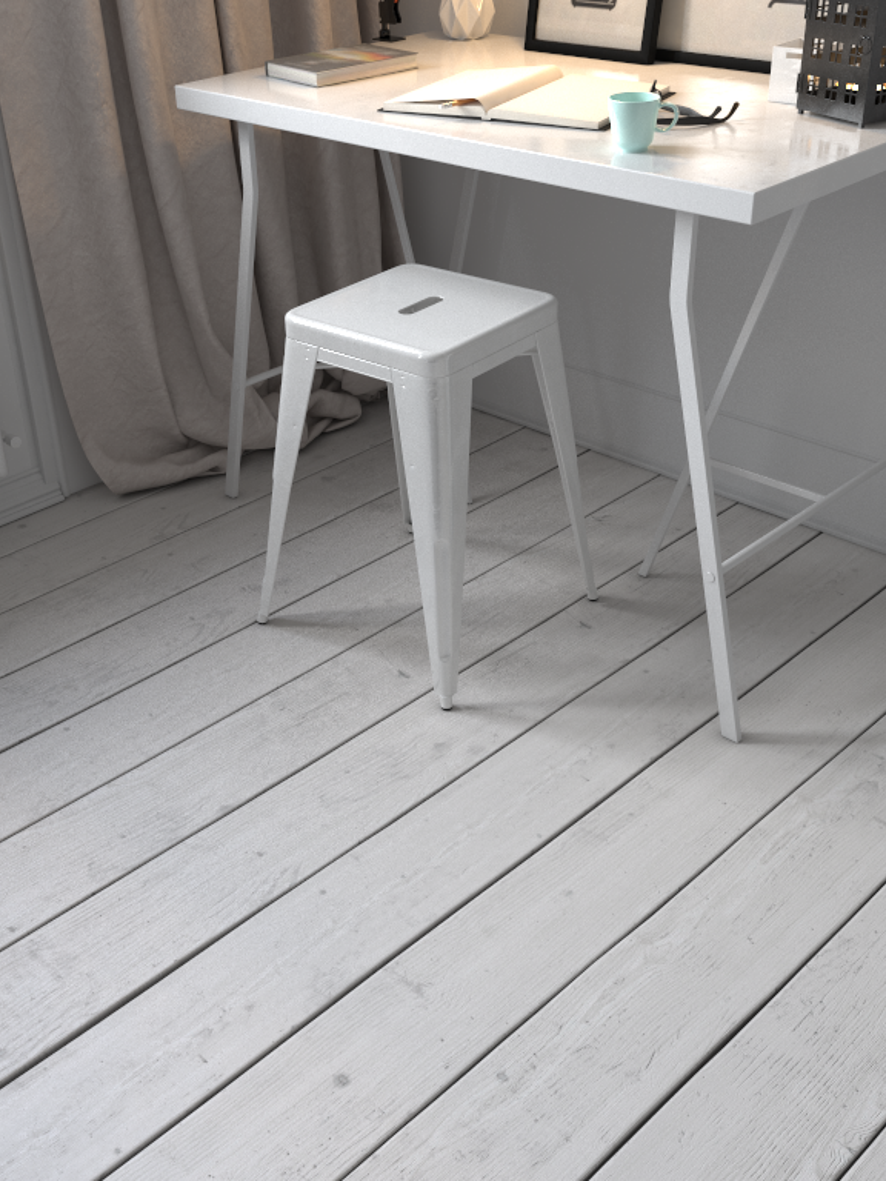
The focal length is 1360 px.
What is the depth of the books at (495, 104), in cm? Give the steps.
Edge pixels: (383, 108), (651, 85)
Actual size ≈ 39.1 cm
Apparent size = √((651 − 383)² + (108 − 85)²) = 269 px
Distance = focal length × actual size / apparent size = 1360 × 39.1 / 269 = 197.7 cm
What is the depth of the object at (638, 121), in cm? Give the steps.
Edge pixels: (635, 91), (635, 153)
Actual size ≈ 7.8 cm
Apparent size = 153 − 91 = 62 px
Distance = focal length × actual size / apparent size = 1360 × 7.8 / 62 = 171.1 cm
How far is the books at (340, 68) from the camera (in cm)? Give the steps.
Edge pixels: (269, 77), (416, 53)
Actual size ≈ 24.7 cm
Apparent size = √((416 − 269)² + (77 − 53)²) = 149 px
Distance = focal length × actual size / apparent size = 1360 × 24.7 / 149 = 225.4 cm
